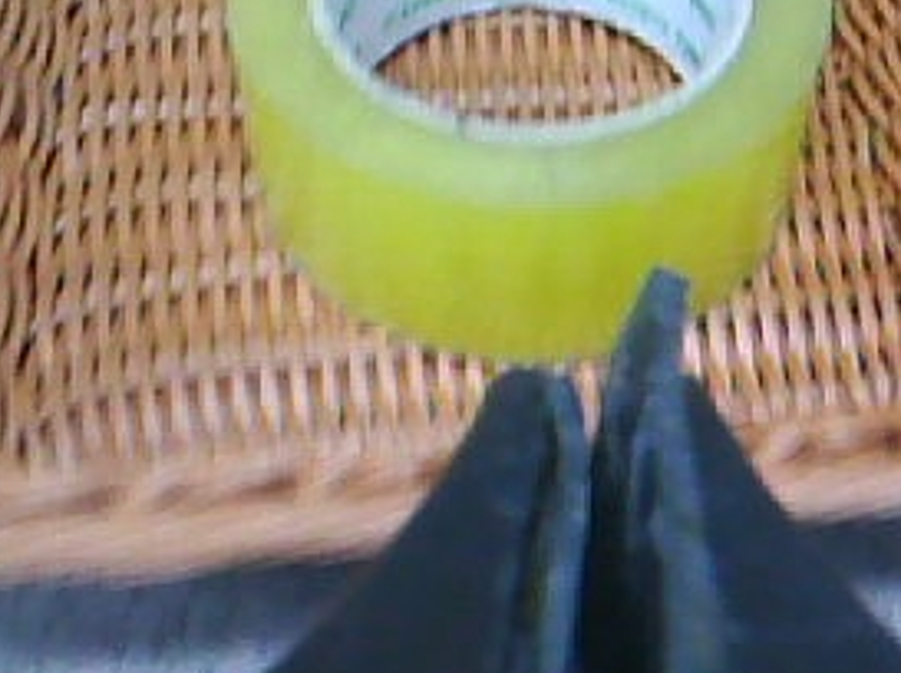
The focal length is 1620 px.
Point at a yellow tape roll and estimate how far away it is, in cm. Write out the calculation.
Pixel: (483, 235)
Edge pixels: (242, 74), (816, 74)
Span in pixels = 816 - 242 = 574 px
Physical span ≈ 9.9 cm
Distance = focal length × physical span / span in pixels = 1620 × 9.9 / 574 = 27.9 cm
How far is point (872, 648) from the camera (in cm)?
7.6
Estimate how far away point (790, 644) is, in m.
0.075
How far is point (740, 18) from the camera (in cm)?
29.5
